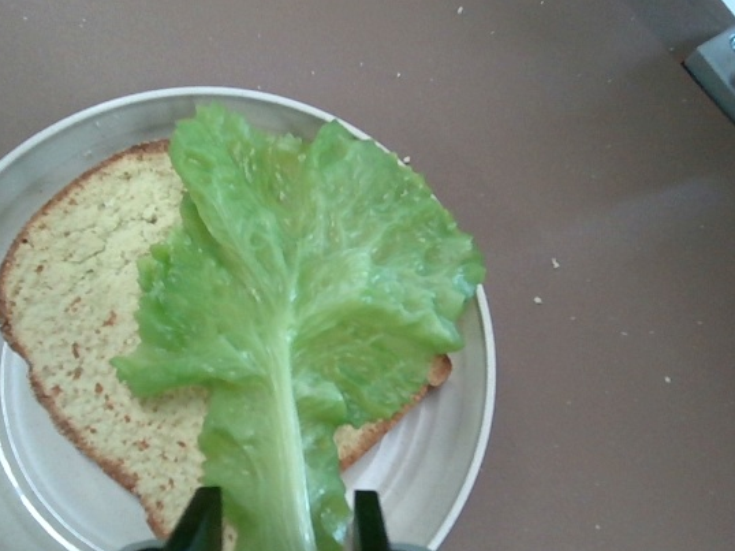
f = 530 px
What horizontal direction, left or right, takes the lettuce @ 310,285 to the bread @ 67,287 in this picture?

left

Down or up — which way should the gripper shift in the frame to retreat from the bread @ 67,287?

down

